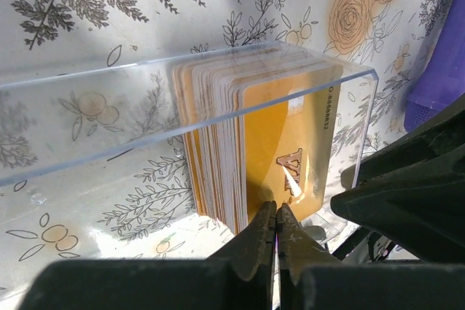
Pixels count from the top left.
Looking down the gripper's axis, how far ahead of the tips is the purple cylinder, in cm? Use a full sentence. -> To be level with the purple cylinder, the gripper must still advance 13.4 centimeters.
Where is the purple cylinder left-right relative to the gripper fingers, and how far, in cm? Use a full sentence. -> The arm's lateral step to align the jaws with the purple cylinder is 13.6 centimeters to the right.
